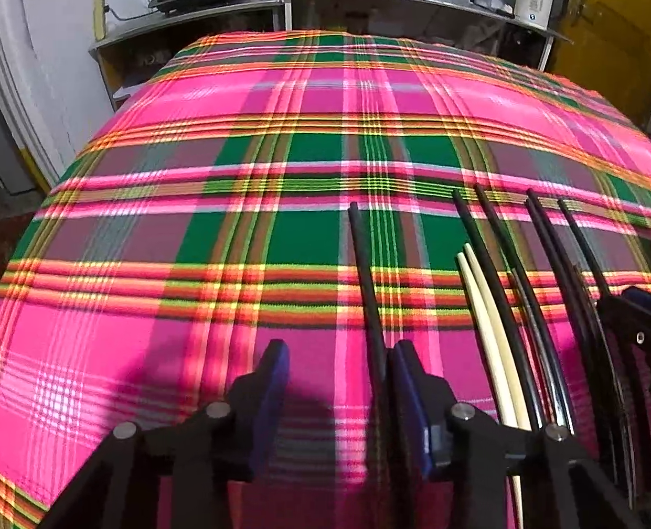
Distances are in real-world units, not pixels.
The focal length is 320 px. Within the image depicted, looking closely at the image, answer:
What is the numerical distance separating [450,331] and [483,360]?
2.0 centimetres

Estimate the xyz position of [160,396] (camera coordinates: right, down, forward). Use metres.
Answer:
(-0.067, 0.053, 0.110)

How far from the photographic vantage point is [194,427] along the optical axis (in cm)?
7.1

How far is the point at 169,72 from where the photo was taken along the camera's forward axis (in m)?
0.318

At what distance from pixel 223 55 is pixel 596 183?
43.7 centimetres

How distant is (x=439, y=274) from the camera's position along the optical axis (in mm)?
145

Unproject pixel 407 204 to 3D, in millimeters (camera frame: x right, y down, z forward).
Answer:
(45, -33, 170)

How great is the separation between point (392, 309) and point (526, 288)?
0.070 metres

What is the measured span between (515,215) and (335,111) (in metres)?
0.150

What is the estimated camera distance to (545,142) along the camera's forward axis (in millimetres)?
216

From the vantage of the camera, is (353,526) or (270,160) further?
(270,160)

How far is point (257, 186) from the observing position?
0.588 feet

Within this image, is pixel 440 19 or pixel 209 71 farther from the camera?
pixel 440 19

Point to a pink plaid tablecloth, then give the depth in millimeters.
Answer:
[187, 273], 145 millimeters

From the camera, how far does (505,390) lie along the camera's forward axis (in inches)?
4.34

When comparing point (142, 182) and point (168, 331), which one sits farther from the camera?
point (142, 182)

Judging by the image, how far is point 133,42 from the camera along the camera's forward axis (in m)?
0.862

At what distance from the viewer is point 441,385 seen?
0.086 meters

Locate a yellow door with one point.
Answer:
(617,0)
